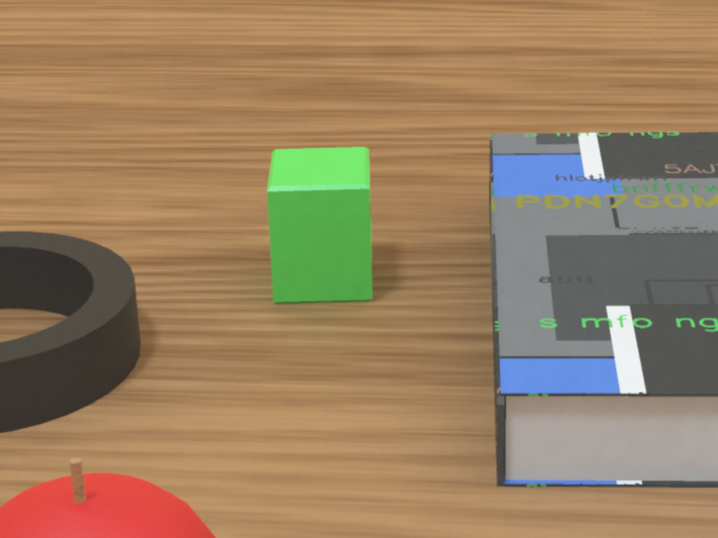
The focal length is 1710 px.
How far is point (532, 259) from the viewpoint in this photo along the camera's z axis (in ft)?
1.81

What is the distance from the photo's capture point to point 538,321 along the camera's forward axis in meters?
0.51

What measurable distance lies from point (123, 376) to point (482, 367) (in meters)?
0.12

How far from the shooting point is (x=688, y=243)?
559mm

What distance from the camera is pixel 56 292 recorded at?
0.59 m

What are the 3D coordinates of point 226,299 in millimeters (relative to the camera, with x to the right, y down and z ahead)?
(-47, 11, 601)

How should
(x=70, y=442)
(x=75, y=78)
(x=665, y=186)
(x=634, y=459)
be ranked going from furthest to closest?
1. (x=75, y=78)
2. (x=665, y=186)
3. (x=70, y=442)
4. (x=634, y=459)

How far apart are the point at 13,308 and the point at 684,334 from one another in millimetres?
239

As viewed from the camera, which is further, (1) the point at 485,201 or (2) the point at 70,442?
(1) the point at 485,201

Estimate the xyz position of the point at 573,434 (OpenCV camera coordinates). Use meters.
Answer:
(0.060, 0.046, 0.478)

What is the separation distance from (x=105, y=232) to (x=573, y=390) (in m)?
0.25

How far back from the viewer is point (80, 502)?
0.37 m

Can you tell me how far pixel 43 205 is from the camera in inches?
27.00

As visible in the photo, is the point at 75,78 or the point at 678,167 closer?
the point at 678,167

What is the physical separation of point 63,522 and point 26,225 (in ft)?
1.03

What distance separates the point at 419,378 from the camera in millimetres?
544

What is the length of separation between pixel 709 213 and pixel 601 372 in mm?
122

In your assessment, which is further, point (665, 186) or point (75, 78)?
point (75, 78)

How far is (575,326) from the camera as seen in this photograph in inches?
19.97

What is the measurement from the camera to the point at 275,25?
35.60 inches

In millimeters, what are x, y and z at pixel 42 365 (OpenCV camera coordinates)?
(-96, 29, 518)

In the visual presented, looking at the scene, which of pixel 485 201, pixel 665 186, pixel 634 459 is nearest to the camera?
pixel 634 459

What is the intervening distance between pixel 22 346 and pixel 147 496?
6.02 inches
